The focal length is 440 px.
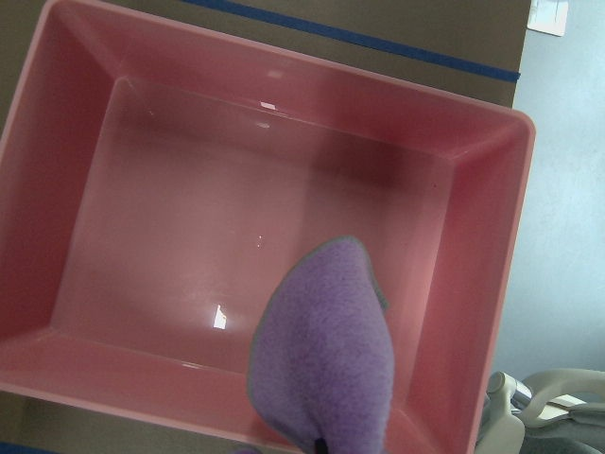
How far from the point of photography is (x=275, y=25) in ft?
1.25

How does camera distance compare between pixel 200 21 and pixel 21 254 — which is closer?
pixel 21 254

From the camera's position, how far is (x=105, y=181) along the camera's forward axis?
361mm

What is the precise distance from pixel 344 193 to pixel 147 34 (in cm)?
19.0

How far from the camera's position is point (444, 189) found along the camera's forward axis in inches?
14.95

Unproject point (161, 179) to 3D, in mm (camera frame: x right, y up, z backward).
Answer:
(-119, 39, -364)

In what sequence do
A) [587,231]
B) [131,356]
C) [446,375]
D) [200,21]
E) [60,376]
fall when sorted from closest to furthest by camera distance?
1. [60,376]
2. [446,375]
3. [131,356]
4. [200,21]
5. [587,231]

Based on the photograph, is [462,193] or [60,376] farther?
[462,193]

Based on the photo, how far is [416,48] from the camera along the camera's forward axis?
387mm

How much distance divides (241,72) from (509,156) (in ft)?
0.65

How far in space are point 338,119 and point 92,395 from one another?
0.26m

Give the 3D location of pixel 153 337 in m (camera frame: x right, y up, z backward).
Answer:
(-0.122, -0.091, -0.356)

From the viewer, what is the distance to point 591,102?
3.804 ft

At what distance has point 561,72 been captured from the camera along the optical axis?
1.16 metres

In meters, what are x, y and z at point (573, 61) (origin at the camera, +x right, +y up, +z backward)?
(0.721, 0.440, -1.165)

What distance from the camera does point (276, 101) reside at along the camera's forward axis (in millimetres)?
353

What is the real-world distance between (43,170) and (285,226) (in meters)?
0.18

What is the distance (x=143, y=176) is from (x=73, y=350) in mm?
146

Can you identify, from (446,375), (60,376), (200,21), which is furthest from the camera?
(200,21)

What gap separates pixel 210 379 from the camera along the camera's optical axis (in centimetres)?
34.1

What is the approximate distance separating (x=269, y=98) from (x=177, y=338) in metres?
0.21

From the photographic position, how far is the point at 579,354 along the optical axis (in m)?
1.11

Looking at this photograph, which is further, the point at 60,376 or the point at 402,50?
the point at 402,50
